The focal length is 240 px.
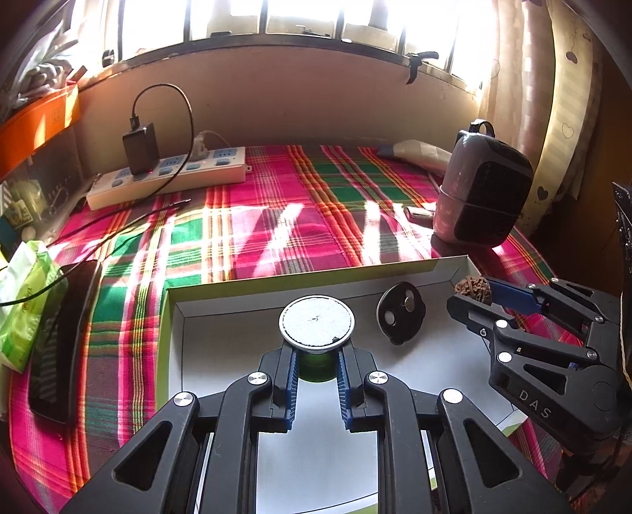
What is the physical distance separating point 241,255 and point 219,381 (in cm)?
11.1

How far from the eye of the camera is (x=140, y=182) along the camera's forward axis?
24.6 centimetres

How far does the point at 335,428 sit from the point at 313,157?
37.6 cm

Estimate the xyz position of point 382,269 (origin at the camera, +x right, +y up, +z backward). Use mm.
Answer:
(48, -1, -171)

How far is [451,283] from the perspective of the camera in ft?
0.69

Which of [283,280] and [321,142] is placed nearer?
[283,280]

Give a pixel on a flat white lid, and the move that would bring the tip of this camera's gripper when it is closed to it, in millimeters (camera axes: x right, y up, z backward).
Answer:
(316,321), offset (0, 11, 24)

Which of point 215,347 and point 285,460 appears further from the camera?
point 215,347

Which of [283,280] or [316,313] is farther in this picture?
[283,280]

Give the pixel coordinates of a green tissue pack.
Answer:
(24, 305)

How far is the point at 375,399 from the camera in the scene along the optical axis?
0.238 feet

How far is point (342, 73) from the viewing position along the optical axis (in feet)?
1.14

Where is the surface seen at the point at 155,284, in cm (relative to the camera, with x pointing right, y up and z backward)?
(-13.6, -1.4, -17.5)

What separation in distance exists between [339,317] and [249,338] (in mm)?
78

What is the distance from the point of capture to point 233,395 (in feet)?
0.22

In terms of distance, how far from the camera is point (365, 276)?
172 mm

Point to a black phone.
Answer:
[63, 340]

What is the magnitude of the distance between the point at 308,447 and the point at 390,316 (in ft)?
0.33

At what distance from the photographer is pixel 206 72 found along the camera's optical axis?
0.946 ft

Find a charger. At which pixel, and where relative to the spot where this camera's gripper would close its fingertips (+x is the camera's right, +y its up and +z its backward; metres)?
(140, 149), offset (-0.232, 0.192, -0.100)

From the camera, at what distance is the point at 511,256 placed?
0.865 ft

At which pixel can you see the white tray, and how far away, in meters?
(237,348), 0.150 meters
